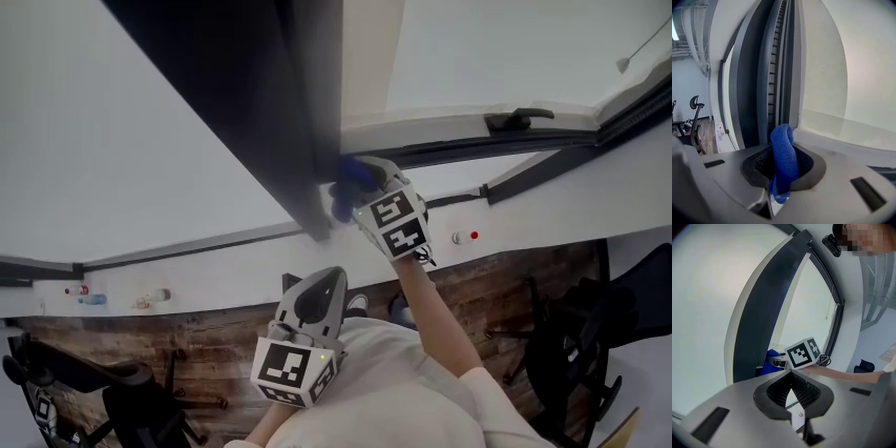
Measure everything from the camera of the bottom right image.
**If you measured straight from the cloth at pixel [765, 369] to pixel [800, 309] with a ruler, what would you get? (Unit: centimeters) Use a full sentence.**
The 3D distance between the cloth at pixel [765, 369] and pixel [800, 309] comes to 38.0 cm.

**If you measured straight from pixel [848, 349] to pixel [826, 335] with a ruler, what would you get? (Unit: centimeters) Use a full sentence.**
The 3D distance between pixel [848, 349] and pixel [826, 335] comes to 33.1 cm.

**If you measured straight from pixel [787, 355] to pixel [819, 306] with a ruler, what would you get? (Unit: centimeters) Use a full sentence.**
The 3D distance between pixel [787, 355] and pixel [819, 306] comes to 54.0 cm.

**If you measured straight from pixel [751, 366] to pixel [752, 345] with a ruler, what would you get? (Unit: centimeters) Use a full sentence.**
The 3D distance between pixel [751, 366] and pixel [752, 345] comes to 7.4 cm.

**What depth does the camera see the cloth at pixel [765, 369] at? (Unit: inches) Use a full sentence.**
From the viewpoint of this photo, the cloth at pixel [765, 369] is 9.8 in away.

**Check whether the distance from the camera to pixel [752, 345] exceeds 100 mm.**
Yes

